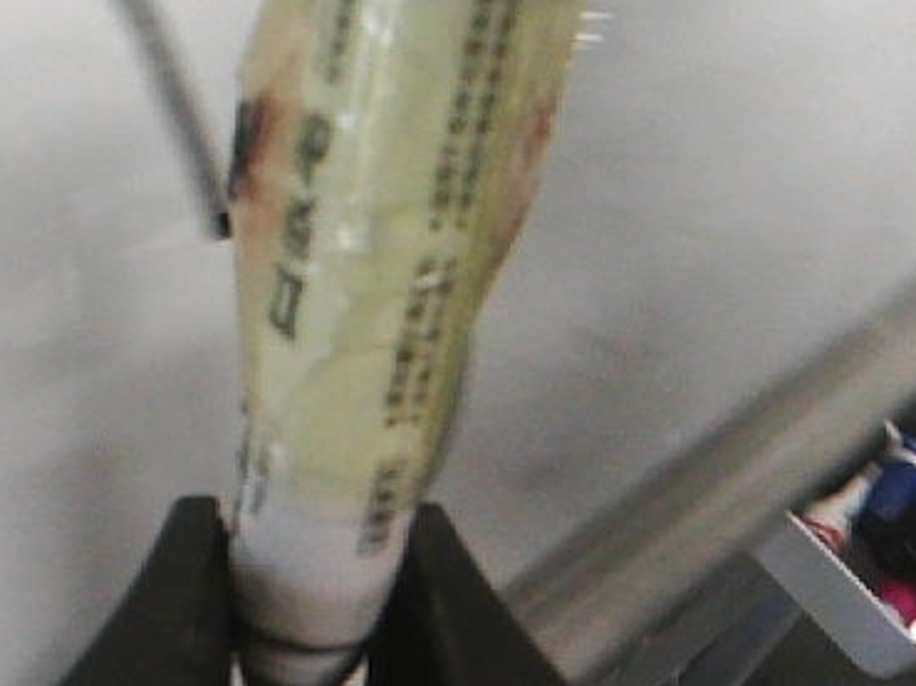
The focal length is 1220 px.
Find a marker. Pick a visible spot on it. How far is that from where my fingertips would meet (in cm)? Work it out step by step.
Where the fingertips would meet: pixel (306, 589), depth ≈ 11.6 cm
Marker: pixel (372, 320), depth ≈ 9.0 cm
Forward = object depth − fingertip depth = 9.0 − 11.6 = -2.6 cm
Right of the fingertips ≈ 0.5 cm
Down from the fingertips ≈ -2.7 cm
Distance = √(forward² + right² + down²) = √((-2.6)² + 0.5² + (-2.7)²) = 3.8 cm
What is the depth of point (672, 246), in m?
0.21
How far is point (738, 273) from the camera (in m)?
0.22
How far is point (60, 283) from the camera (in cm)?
14.5
